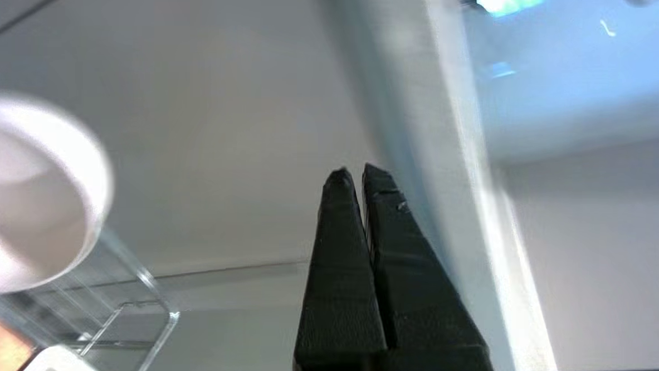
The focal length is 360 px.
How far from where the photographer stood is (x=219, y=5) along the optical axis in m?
0.26

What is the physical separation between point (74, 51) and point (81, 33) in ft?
0.07

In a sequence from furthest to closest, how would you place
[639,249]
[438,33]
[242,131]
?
[639,249]
[242,131]
[438,33]

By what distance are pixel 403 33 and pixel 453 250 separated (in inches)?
7.79

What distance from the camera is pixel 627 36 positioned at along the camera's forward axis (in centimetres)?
70.8

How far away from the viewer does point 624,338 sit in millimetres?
485

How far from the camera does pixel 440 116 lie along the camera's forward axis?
266mm

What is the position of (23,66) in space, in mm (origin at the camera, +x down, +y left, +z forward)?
(-106, 273, 326)

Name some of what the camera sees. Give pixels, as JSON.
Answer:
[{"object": "bowl", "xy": [32, 196]}]

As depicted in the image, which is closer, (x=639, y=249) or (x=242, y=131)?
(x=242, y=131)

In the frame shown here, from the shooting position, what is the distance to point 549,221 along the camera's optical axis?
695 mm

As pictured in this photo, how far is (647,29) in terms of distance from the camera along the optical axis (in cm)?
69.5

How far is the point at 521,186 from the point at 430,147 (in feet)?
2.08

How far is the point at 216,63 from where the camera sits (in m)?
0.29

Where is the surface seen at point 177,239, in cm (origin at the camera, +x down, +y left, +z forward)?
(6.5, 18.4, 43.7)

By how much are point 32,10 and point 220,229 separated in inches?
9.84

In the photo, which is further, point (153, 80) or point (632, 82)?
point (632, 82)
